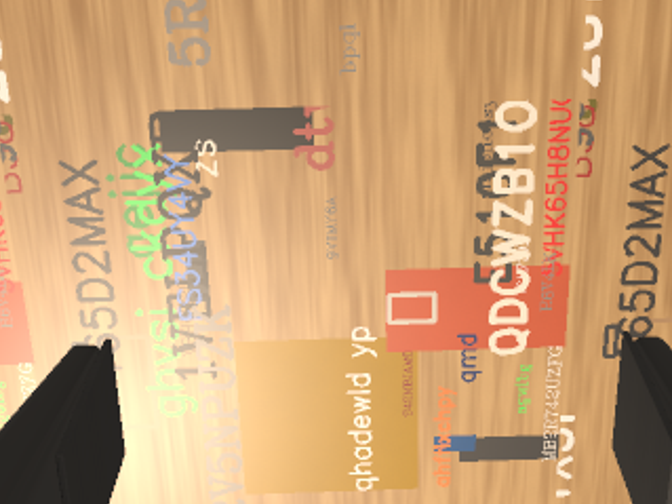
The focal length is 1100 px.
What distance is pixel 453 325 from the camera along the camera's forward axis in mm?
417

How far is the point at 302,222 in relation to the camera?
1.310ft

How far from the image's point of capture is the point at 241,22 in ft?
1.21

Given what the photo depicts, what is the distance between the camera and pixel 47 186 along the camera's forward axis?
1.289ft

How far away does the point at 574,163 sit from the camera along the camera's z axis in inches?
15.38

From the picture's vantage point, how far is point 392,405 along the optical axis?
1.415ft
